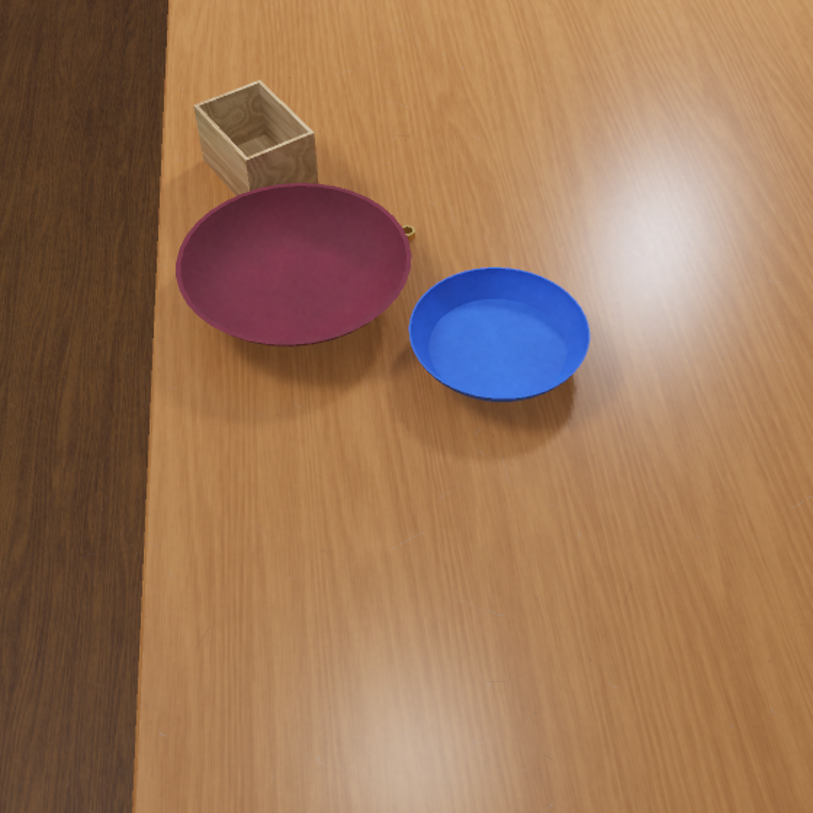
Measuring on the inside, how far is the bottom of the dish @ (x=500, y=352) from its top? around 0.6 inches
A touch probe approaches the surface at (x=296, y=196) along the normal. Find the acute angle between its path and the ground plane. around 39 deg
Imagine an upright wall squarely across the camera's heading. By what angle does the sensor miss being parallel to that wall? around 50 deg
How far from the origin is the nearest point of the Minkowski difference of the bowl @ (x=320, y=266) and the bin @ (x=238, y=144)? around 0.3 inches
